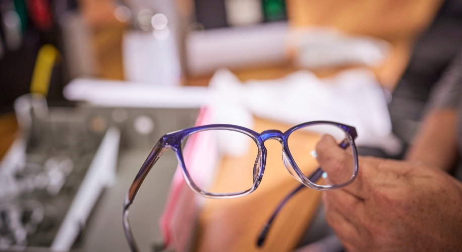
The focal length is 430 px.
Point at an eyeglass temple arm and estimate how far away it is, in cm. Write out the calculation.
Pixel: (290, 195)
Edge pixels: (256, 245), (346, 139)
Span in pixels = sqrt((346 - 256)**2 + (245 - 139)**2) = 139 px
Physical span ~ 10.0 cm
Distance = focal length * physical span / span in pixels = 430 * 10.0 / 139 = 30.9 cm
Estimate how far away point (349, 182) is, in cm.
24.6
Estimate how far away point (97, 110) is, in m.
0.40
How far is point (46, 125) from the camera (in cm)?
40.5
